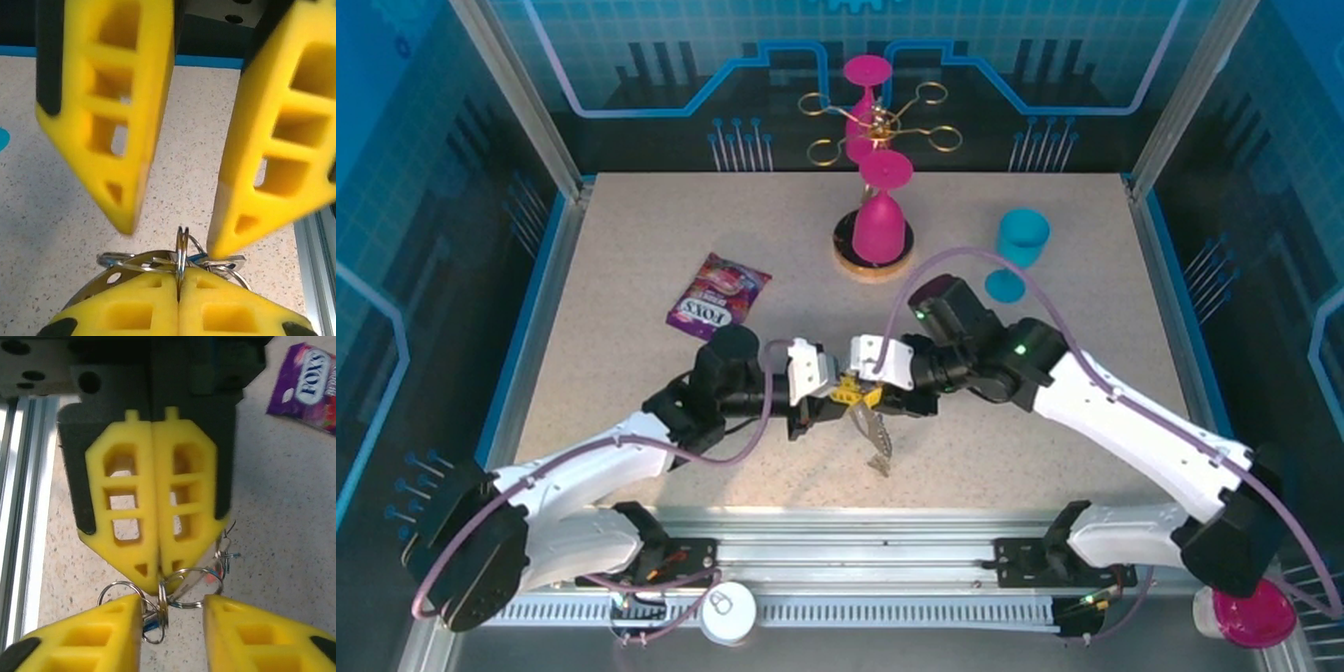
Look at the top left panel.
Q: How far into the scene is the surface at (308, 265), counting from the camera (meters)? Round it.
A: Roughly 0.31 meters from the viewpoint.
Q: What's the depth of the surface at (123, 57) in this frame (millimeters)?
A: That's 66 millimeters.
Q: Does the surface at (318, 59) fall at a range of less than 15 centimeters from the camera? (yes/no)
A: yes
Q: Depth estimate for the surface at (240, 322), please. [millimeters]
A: The surface at (240, 322) sits about 72 millimeters away.
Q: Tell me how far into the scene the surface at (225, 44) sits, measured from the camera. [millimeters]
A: Looks like 646 millimeters.
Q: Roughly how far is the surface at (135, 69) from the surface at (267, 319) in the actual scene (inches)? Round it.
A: Around 2 inches.
